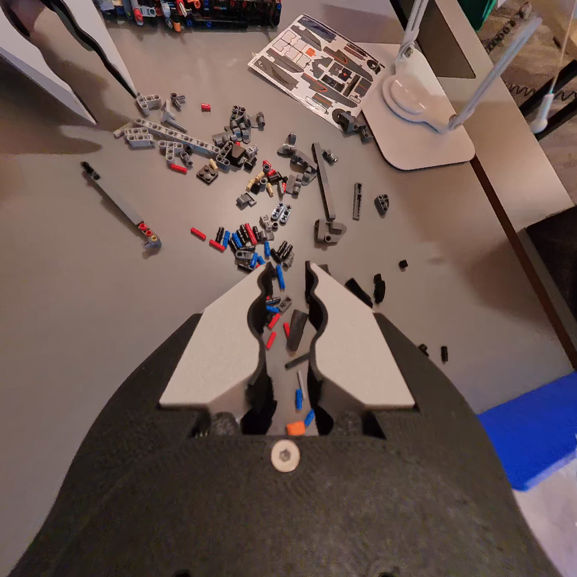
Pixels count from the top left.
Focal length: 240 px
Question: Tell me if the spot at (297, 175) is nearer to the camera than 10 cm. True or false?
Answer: False

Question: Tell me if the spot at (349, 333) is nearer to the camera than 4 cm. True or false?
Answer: False

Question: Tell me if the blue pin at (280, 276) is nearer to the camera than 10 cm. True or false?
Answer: False

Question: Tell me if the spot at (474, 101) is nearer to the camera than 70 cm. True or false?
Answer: True

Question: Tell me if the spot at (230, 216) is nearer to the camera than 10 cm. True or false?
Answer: False

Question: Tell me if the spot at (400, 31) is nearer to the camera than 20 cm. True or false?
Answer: False

